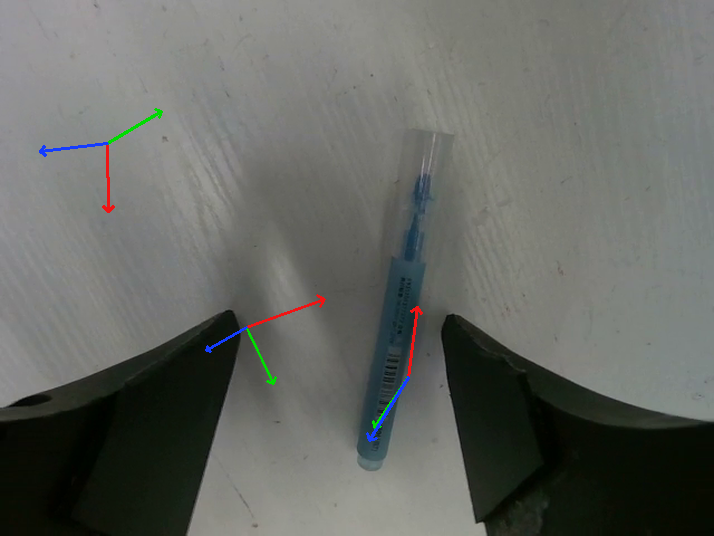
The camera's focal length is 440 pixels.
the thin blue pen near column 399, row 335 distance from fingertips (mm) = 21
